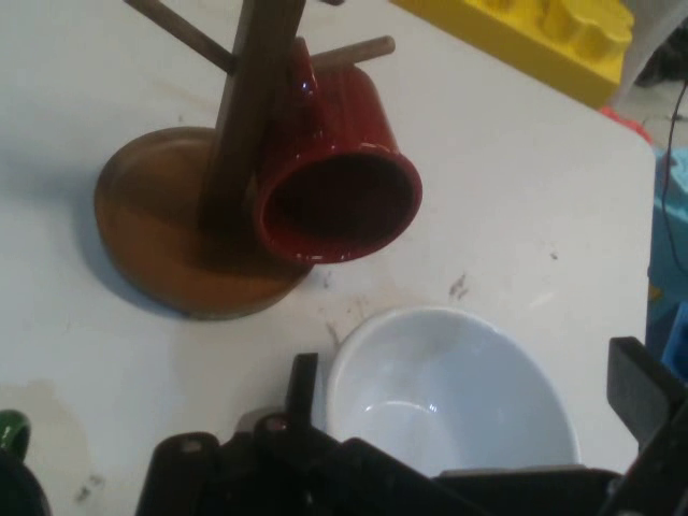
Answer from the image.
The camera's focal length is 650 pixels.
Rotate this picture by 180°. Which side is the green mug at pixel (23, 499) on relative to the red mug at pixel (340, 192), right or left?
A. right
B. left
-> A
A person stands across from the camera looking straight at it. To that person, is the red mug at pixel (340, 192) on the left or right side of the green mug at pixel (23, 499)?
A. left
B. right
-> A
To focus on the red mug at pixel (340, 192) instead of the green mug at pixel (23, 499), should a photographer set the lens farther or nearer?
A. nearer
B. farther
-> B
